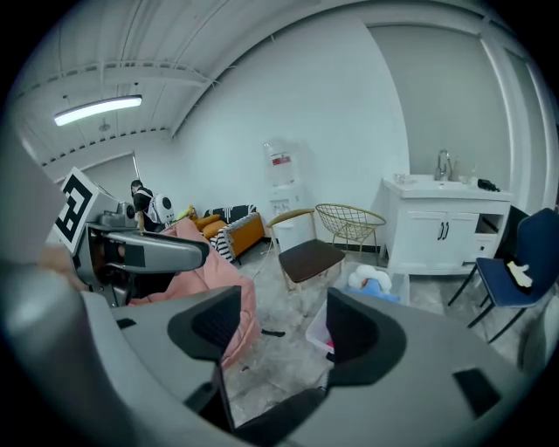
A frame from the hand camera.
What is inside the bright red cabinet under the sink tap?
The cabinet is white, not red, and its doors are closed.
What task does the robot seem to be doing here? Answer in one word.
Unclear
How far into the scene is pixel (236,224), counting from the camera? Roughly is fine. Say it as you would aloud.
five feet
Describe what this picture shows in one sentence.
A fisheye view past dark gripper jaws shows a white-walled room with several chairs, a sink cabinet, a water dispenser, an orange sofa and robot equipment on the left.
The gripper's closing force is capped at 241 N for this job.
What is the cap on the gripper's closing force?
241 N
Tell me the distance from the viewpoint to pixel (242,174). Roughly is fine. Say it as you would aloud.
six feet
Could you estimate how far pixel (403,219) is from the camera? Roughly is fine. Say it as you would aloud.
two feet
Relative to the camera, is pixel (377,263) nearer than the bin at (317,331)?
no
